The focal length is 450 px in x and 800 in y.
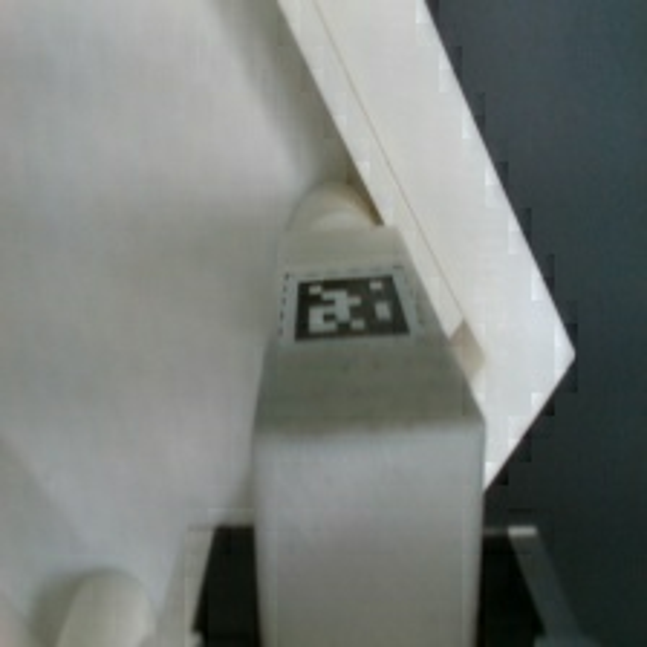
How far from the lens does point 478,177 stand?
0.401 feet

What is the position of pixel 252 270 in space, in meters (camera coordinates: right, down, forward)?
(-0.025, -0.009, 0.151)

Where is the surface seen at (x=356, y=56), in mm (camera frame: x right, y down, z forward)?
(7, -37, 114)

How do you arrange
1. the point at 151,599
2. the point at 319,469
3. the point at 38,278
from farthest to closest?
the point at 151,599, the point at 38,278, the point at 319,469

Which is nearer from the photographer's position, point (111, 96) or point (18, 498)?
point (111, 96)

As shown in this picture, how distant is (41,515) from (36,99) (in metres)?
0.082

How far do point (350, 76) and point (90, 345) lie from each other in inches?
3.93

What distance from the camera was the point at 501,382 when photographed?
0.444 feet

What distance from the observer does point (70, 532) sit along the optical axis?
0.542 feet

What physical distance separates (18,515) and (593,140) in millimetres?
211

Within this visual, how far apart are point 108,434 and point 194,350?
0.116 feet

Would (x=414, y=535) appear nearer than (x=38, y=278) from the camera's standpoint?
Yes

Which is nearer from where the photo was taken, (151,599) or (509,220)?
(509,220)

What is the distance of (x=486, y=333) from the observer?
0.432ft

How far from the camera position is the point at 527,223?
0.156 meters

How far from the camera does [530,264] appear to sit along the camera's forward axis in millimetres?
129

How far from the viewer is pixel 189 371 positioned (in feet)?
0.512

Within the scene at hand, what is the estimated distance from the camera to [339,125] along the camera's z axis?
117 millimetres

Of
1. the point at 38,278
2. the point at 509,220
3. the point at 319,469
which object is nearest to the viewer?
the point at 319,469

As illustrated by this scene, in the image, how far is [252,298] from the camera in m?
0.153

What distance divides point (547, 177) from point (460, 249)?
49 millimetres

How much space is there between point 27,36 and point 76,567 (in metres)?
0.104

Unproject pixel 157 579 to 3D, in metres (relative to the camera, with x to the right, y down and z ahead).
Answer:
(-0.064, 0.055, 0.171)
